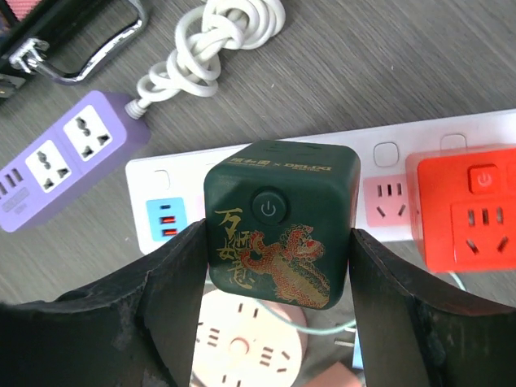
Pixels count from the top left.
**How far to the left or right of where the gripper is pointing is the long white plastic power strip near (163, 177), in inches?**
3.6 inches left, more or less.

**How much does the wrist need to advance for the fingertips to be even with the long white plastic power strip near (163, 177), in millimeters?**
98 millimeters forward.

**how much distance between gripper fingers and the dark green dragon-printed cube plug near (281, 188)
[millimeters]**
Looks like 30 millimeters.

